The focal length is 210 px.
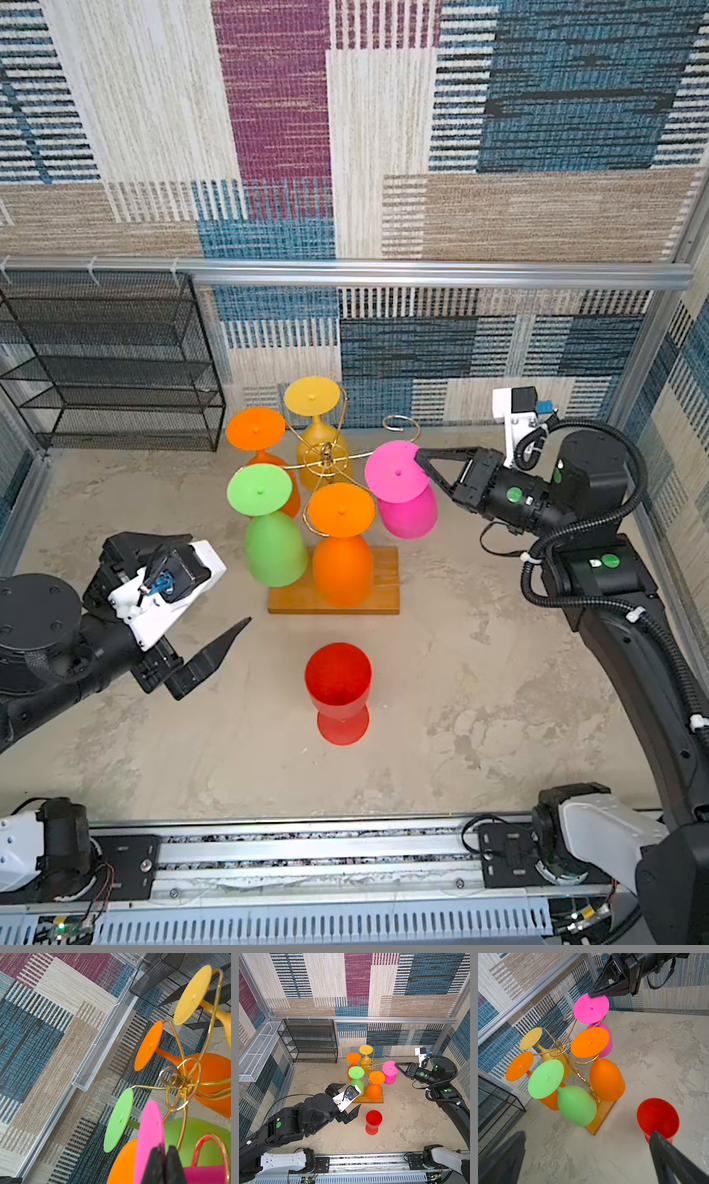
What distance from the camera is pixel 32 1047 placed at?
31.70 inches

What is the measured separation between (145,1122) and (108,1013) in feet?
2.474

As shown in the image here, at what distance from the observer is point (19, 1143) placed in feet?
2.696

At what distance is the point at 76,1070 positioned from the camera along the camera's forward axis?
2.747 ft

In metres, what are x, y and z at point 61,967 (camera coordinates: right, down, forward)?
(-0.190, -0.349, 0.801)

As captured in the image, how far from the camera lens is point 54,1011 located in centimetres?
81.0

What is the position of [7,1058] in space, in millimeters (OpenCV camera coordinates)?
(-339, -40, 795)

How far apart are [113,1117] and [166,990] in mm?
689

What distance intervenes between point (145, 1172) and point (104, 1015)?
31.36 inches

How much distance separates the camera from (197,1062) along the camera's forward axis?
0.206 metres

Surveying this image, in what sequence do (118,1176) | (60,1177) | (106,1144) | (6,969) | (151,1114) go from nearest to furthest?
(151,1114) → (118,1176) → (106,1144) → (6,969) → (60,1177)

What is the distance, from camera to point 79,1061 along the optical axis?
0.839 meters

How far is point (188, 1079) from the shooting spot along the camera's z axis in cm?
20.9

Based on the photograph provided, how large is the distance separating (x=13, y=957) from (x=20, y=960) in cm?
2.2

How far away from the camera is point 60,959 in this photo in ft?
2.621

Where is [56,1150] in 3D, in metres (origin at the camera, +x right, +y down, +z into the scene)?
(-0.189, 0.259, 0.846)

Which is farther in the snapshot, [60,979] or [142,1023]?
[142,1023]

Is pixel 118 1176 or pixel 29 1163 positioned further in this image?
pixel 29 1163

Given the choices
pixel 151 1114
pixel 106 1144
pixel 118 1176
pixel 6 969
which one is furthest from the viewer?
pixel 6 969

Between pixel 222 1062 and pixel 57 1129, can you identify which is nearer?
pixel 222 1062

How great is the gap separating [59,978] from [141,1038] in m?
0.369

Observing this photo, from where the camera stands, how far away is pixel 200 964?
0.638 metres

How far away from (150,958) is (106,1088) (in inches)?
18.82
